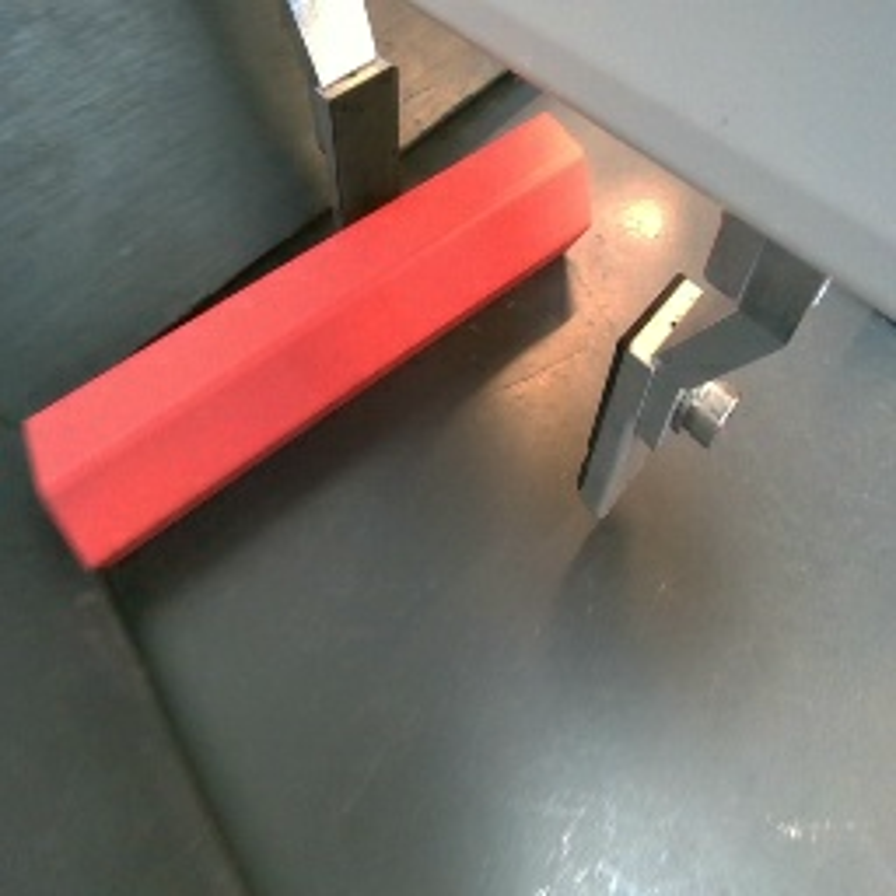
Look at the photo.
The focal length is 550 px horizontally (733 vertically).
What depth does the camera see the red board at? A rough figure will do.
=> Approx. 12 cm
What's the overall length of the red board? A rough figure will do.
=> Approx. 15 cm
